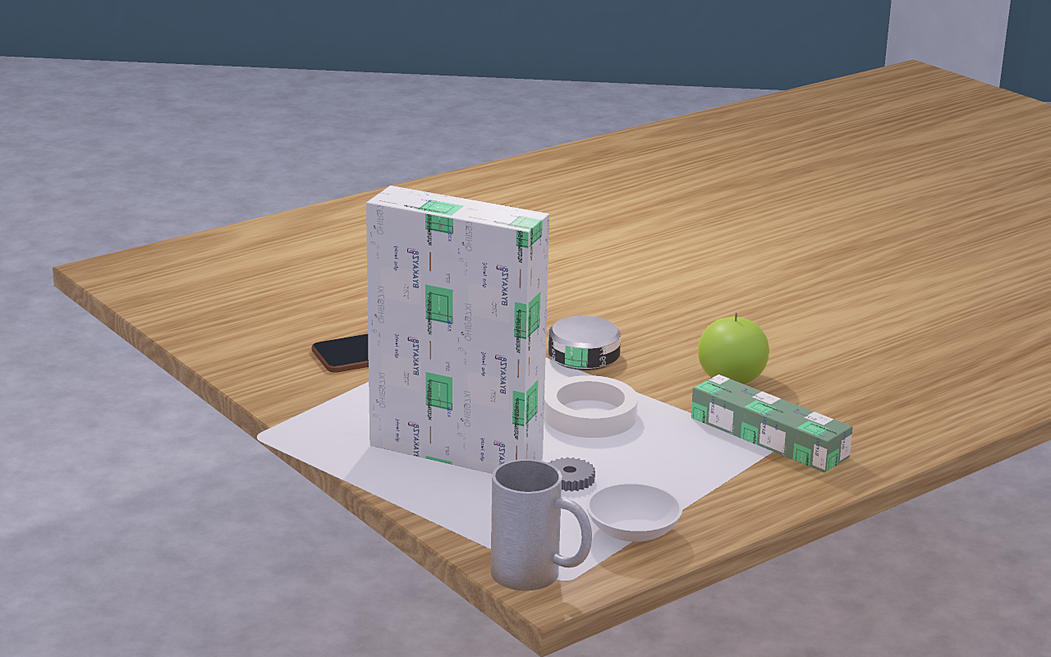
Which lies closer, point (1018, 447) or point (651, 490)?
point (651, 490)

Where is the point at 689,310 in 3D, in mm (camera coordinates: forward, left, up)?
(2417, -205, 23)

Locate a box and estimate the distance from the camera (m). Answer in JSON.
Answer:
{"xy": [456, 328], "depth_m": 1.973}

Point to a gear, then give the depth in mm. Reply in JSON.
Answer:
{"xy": [575, 473], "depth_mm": 2008}

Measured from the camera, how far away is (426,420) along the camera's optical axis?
2033 millimetres

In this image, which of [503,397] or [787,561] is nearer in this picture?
[503,397]

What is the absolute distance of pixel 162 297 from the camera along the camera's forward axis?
2418mm

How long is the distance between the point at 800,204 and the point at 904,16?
249.9cm

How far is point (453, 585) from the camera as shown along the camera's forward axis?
1870 millimetres

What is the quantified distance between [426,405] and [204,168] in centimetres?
269.7

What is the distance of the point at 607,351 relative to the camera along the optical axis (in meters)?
2.249

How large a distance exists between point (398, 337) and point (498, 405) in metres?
0.127

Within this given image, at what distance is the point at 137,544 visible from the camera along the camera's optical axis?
3.055 metres

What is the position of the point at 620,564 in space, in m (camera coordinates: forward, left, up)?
(1.871, -0.092, -0.229)

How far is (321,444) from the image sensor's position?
6.815 ft

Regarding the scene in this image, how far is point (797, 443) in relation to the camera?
2.056m

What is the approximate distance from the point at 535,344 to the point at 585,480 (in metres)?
0.153

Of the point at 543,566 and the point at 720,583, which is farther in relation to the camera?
the point at 720,583

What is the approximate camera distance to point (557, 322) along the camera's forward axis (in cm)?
229.1
